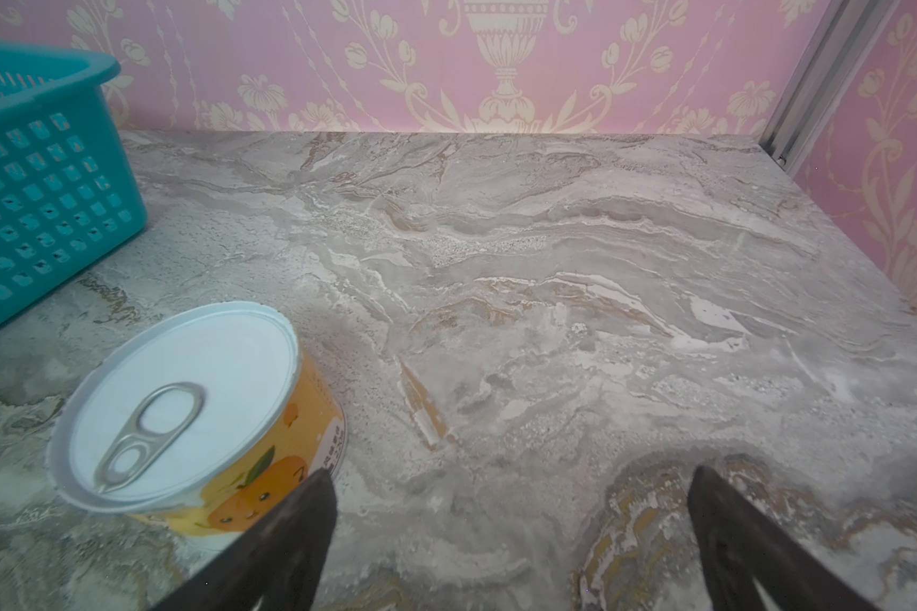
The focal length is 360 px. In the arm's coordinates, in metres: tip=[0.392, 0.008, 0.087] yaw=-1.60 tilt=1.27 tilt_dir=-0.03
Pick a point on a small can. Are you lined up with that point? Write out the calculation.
Small can: at (183, 386)
Going straight down, the gripper lands at: (504, 557)
Offset right in the image ≈ -0.116 m
Offset up in the image ≈ 0.038 m
Image right, in the arm's axes = (cos(yaw), sin(yaw)) = (cos(-1.60), sin(-1.60)) = (-0.029, -1.000)
Image up, in the arm's axes = (-sin(yaw), cos(yaw)) = (1.000, -0.029)
Move = offset right × image right + offset up × image up = -0.116 × (-0.029, -1.000) + 0.038 × (1.000, -0.029) = (0.041, 0.115) m
New position = tip + move = (0.392, 0.008) + (0.041, 0.115) = (0.433, 0.123) m
Distance to move = √(0.041² + 0.115²) = 0.122 m
Lined up (within 0.02 m)? 0.122 ≥ 0.02, so no
